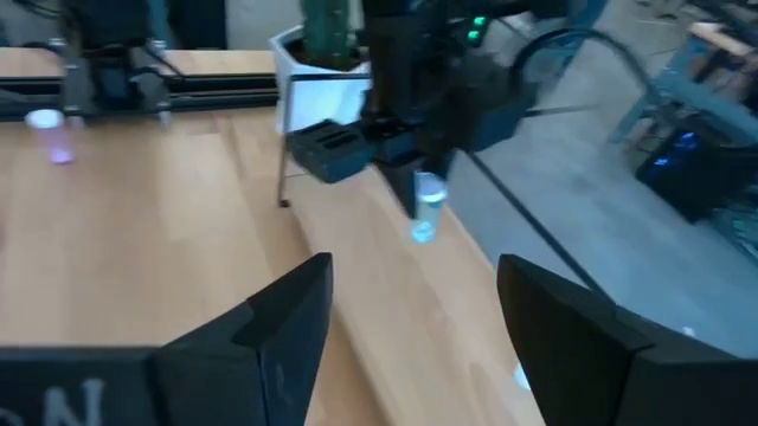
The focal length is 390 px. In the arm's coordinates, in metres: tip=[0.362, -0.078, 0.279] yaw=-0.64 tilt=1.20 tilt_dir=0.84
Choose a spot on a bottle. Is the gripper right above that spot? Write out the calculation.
Bottle: at (428, 207)
Spot straight below the gripper: below the picture
Error right in the picture ≈ 0.056 m
Error up in the picture ≈ 0.166 m
Picture right, in the arm's axes = (cos(yaw), sin(yaw)) = (cos(-0.64), sin(-0.64)) = (0.802, -0.597)
Picture up, in the arm's axes = (-sin(yaw), cos(yaw)) = (0.597, 0.802)
Move = error right × picture right + error up × picture up = 0.056 × (0.802, -0.597) + 0.166 × (0.597, 0.802) = (0.144, 0.100) m
Target = tip + move = (0.362, -0.078) + (0.144, 0.100) = (0.506, 0.022) m
Length of the move = √(0.144² + 0.100²) = 0.175 m
Lined up (within 0.02 m)? 0.175 ≥ 0.02, so no
